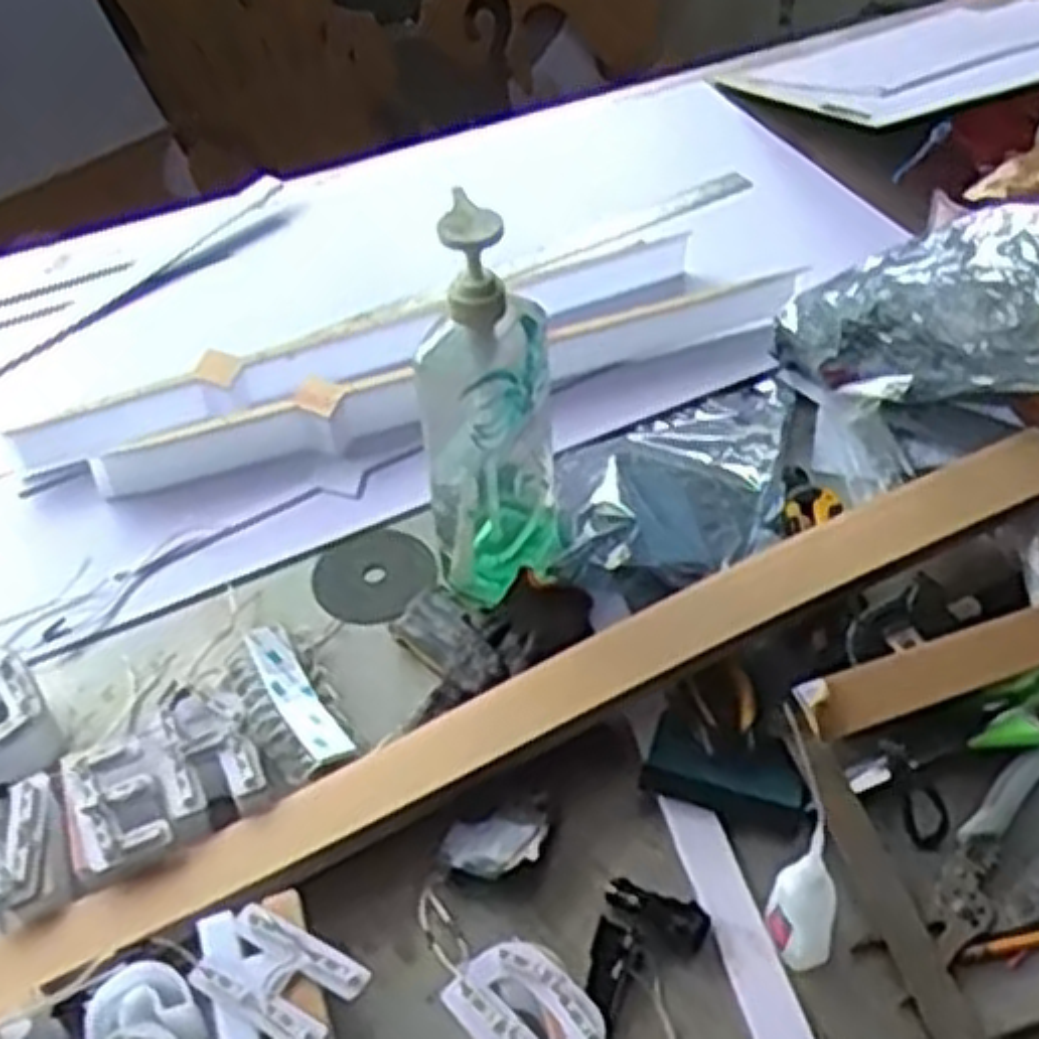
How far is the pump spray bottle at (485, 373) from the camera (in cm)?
83.4
